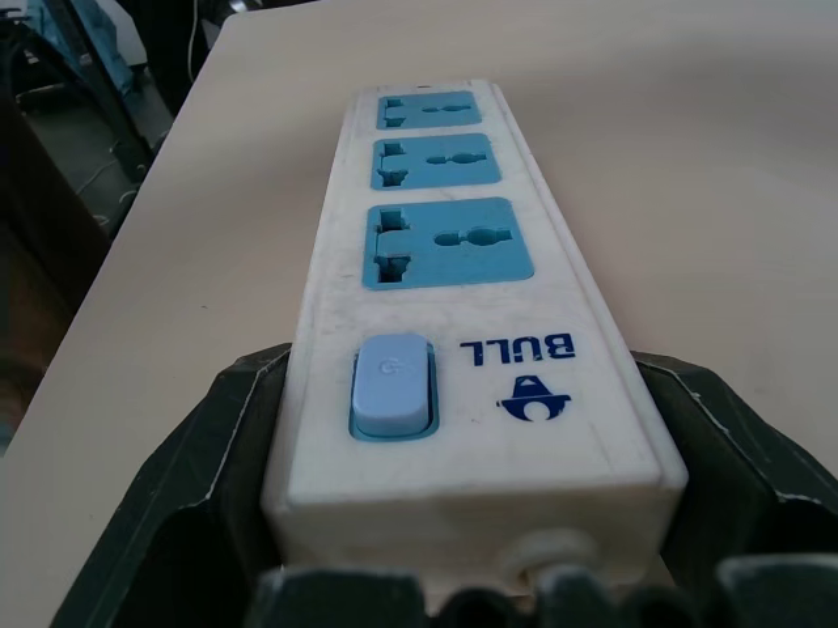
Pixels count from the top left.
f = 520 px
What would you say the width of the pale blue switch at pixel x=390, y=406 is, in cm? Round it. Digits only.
1
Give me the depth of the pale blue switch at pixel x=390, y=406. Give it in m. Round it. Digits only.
0.07
